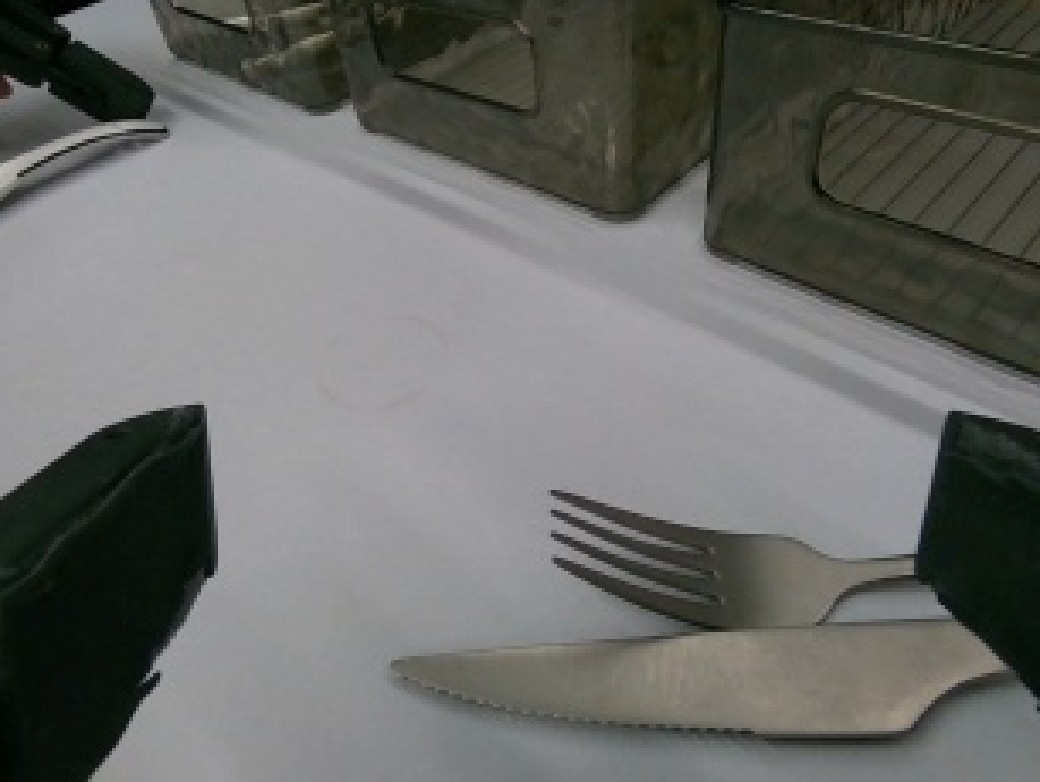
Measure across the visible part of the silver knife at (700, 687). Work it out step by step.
Actual size ≈ 1.8 cm
Edge pixels: (698, 632), (702, 727)
Apparent size = √((702 - 698)² + (727 - 632)²) = 95 px
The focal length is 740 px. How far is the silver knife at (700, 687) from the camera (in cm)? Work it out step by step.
Distance from the camera = focal length · actual size / apparent size = 740 · 1.8 / 95 = 14.0 cm
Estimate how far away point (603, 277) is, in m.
0.234
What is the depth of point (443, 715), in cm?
14.8
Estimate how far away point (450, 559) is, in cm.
17.2
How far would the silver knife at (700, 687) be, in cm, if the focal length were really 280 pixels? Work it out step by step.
Distance from the camera = focal length · actual size / apparent size = 280 · 1.8 / 95 = 5.3 cm
